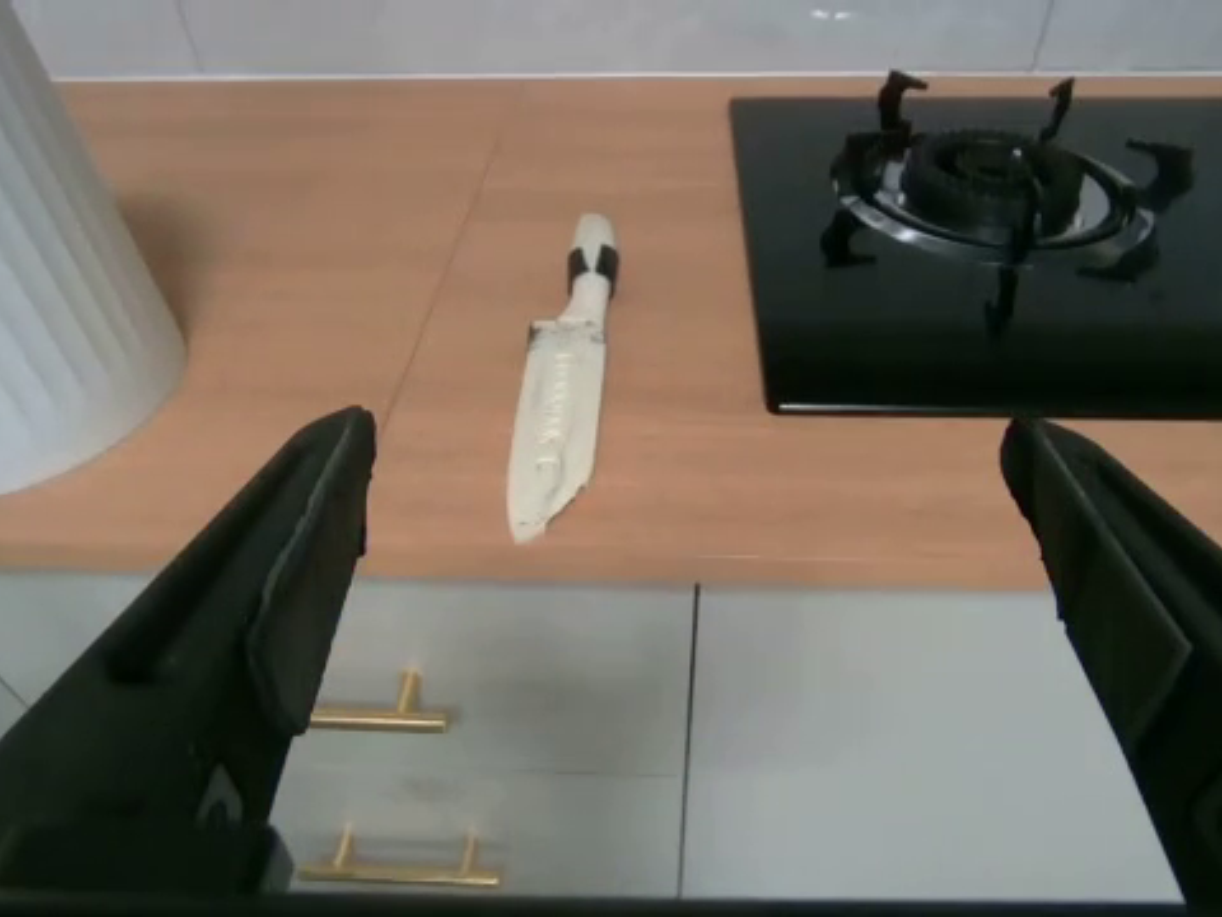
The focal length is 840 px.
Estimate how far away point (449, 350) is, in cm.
45.1
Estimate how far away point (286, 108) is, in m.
0.686
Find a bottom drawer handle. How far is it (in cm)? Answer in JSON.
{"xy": [344, 869], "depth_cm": 62.8}
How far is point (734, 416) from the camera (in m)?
0.413
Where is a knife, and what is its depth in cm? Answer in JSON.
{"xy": [561, 398], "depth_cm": 40.3}
